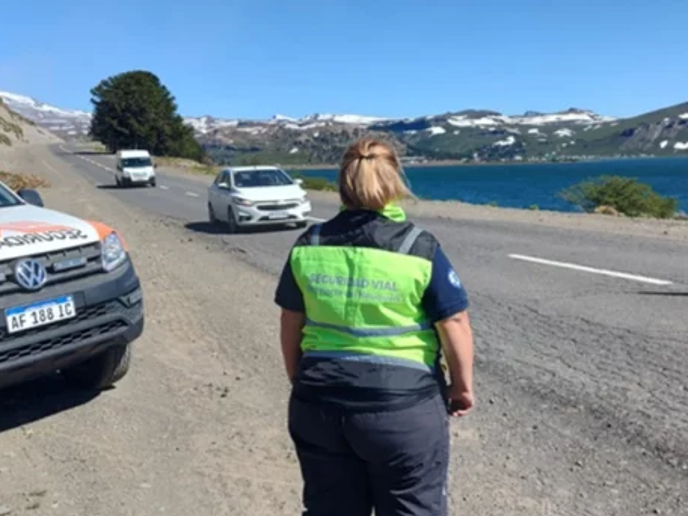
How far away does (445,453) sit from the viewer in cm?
245

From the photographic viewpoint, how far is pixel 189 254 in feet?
45.7

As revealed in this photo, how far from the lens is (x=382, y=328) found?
2.31m

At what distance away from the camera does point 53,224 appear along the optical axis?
548cm

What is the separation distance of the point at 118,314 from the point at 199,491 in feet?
5.25

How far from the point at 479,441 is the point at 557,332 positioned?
2.52 metres

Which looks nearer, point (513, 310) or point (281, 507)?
point (281, 507)

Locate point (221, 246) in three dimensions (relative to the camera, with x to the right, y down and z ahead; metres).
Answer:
(-2.27, -0.21, 15.09)

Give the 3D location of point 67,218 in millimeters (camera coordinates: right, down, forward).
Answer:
(-1954, -282, 5801)

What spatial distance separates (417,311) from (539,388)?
3378 millimetres

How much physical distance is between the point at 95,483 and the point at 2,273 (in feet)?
4.45

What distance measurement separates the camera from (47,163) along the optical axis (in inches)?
2516

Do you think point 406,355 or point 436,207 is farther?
point 436,207

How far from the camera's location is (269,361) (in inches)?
257

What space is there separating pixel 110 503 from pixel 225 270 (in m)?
7.83

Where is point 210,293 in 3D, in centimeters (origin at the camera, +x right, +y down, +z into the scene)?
(-161, 43, 982)

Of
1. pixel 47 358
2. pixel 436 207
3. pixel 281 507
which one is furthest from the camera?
pixel 436 207

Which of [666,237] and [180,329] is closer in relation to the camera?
[180,329]

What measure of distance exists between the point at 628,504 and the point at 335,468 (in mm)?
1888

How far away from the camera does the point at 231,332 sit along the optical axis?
764 cm

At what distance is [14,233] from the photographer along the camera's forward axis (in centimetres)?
510

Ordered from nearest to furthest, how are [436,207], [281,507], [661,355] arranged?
[281,507]
[661,355]
[436,207]

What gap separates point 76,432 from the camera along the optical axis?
5104 mm
